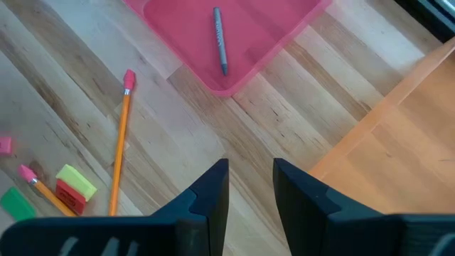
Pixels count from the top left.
Question: left or right to line up w/ the shallow pink plastic bin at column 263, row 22? Use a full sentence.
Answer: In this image, the shallow pink plastic bin sits on the gripper's right.

Question: How far in front of the tool tip does the green eraser at column 15, row 203 sit along the gripper's axis, ignoring sideways offset? [centimetres] Use a full sentence.
Answer: The forward offset of the green eraser at column 15, row 203 from the gripper's fingertips along the approach axis is 13.6 centimetres.

Question: How far into the scene is the grey crayon, counting from the camera? [centimetres] Use a full sentence.
Answer: The depth at the grey crayon is 28.7 centimetres.

Question: how far till the fingertips are even with the shallow pink plastic bin
[centimetres] Use a full sentence.
Answer: Measured along the approach axis, the fingertips are short of the shallow pink plastic bin by 22.2 centimetres.

Question: What move in the plane perpendicular to the gripper's axis makes the tool tip face the green eraser at column 15, row 203 head-on? [centimetres] Use a full sentence.
Answer: Centering the claw on the green eraser at column 15, row 203 means moving it 28.1 centimetres left and 13.0 centimetres down.

Question: Side of the grey crayon with respect to the end effector: left or right? Use a full sentence.
Answer: To line up with the grey crayon, the gripper must shift left.

